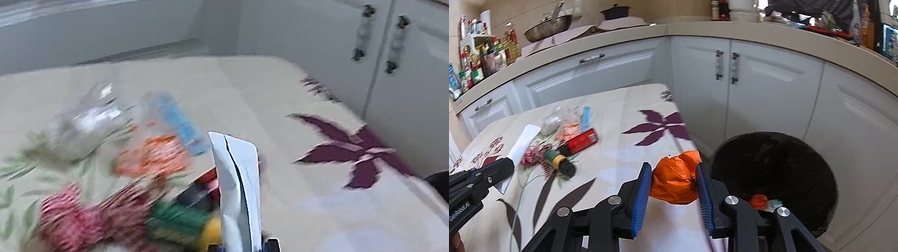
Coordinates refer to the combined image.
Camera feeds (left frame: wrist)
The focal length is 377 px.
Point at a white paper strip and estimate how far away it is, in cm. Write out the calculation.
Position in the image: (236, 217)
Opposite edges: (223, 247), (262, 244)
Size in the image = √((262 − 223)² + (247 − 244)²) = 39 px
Actual size ≈ 1.3 cm
Depth = focal length × actual size / size in the image = 377 × 1.3 / 39 = 12.6 cm
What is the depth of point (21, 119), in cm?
31.6
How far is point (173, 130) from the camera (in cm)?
30.5
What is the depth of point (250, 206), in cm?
13.2
